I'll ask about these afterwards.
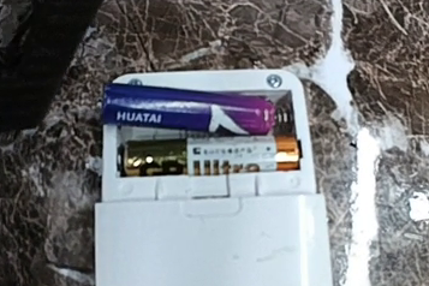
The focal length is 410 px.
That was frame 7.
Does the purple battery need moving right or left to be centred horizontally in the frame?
right

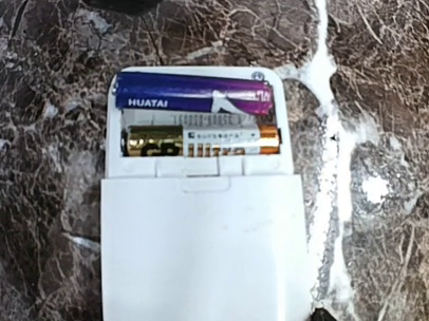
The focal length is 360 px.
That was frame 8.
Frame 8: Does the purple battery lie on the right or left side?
left

